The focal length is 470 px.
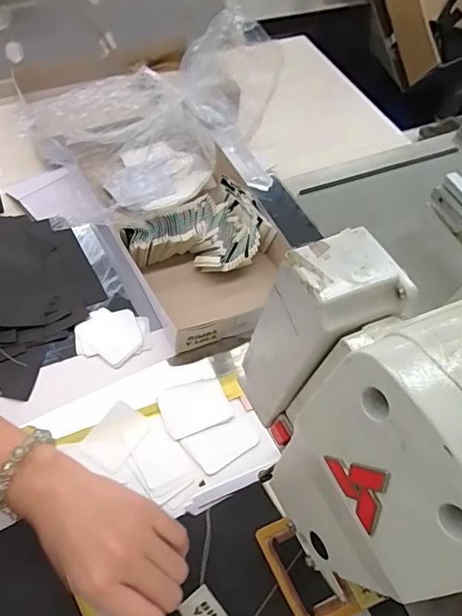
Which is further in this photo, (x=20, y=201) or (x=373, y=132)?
(x=373, y=132)

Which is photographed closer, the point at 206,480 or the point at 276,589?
the point at 276,589

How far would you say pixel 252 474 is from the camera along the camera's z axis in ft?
1.34

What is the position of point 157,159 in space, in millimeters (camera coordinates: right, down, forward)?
(-94, -174, 584)

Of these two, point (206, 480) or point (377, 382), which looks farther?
point (206, 480)

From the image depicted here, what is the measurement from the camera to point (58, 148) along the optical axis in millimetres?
531

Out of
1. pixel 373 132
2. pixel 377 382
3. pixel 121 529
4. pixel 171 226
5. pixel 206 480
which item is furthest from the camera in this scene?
pixel 373 132

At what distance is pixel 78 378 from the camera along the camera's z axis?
0.44 metres

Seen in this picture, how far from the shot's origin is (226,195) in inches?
22.75

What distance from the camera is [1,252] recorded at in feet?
1.60

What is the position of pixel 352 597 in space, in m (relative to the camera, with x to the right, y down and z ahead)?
(0.090, 0.219, 0.349)

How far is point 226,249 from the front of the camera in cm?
53.6

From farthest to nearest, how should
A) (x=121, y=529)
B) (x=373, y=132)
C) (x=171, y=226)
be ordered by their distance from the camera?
1. (x=373, y=132)
2. (x=171, y=226)
3. (x=121, y=529)

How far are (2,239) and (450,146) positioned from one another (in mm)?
642

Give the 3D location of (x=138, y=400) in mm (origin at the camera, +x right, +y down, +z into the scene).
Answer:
(-89, 89, 429)

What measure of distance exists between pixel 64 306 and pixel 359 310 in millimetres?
340

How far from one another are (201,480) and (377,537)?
21.1 centimetres

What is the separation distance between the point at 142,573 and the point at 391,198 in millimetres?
603

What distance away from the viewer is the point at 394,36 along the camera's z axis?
1282 mm

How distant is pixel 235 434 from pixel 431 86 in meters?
1.39

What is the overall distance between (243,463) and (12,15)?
101.6cm

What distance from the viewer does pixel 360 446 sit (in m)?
0.21

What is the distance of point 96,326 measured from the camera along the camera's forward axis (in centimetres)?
46.9
